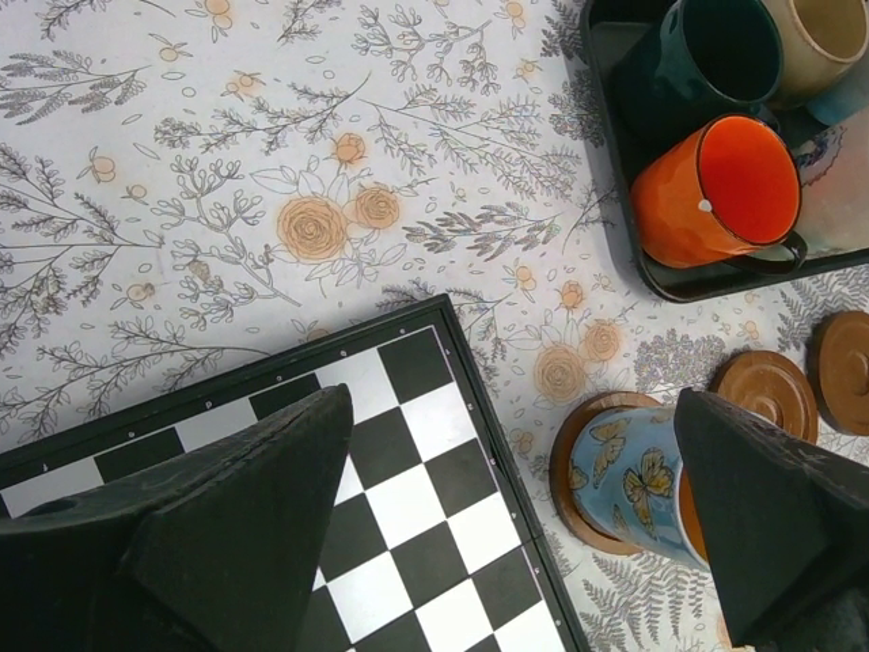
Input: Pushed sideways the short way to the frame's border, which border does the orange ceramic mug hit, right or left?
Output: Right
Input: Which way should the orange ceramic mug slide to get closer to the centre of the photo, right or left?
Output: Left
